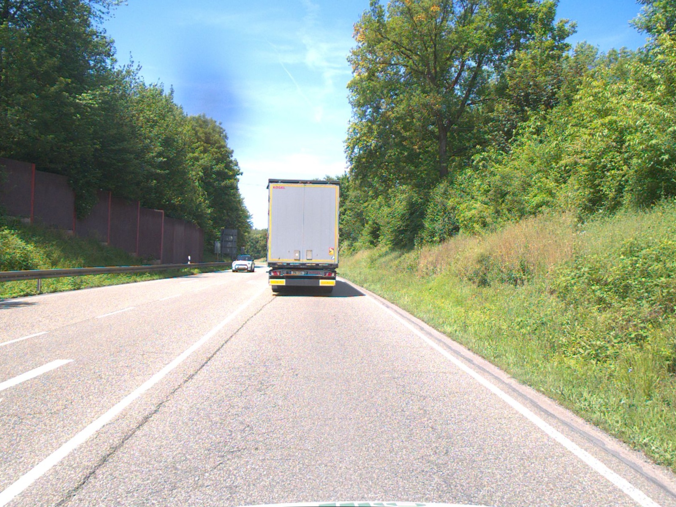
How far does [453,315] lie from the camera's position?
1608cm

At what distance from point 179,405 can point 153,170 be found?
1660 inches

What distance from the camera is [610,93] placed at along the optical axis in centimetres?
2022

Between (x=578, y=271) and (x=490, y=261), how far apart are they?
679cm

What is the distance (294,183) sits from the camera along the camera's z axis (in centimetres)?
2364

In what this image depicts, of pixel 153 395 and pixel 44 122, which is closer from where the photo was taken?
pixel 153 395

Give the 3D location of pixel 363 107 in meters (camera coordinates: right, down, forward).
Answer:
(1.53, -8.55, 41.83)

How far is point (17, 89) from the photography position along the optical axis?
33.2 m

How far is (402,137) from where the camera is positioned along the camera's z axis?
43370 mm

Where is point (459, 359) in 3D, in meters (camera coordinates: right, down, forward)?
(1.83, 1.51, 10.23)

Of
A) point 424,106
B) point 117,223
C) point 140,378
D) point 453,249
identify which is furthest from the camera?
point 117,223

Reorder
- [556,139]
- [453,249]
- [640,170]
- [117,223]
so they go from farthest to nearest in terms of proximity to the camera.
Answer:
1. [117,223]
2. [453,249]
3. [556,139]
4. [640,170]

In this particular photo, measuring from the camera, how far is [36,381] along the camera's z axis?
7964 millimetres

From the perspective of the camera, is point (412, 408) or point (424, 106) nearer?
point (412, 408)

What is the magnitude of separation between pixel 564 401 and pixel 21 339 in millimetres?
8910

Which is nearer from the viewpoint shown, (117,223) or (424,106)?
(424,106)

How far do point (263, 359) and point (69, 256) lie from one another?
26882 millimetres

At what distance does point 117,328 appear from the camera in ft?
44.6

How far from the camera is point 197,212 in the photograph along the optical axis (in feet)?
222

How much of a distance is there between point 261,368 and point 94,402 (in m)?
2.66

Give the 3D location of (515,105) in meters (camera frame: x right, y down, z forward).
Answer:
(7.86, -6.26, 30.22)

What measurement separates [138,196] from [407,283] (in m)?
24.5

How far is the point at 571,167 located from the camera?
72.8 ft
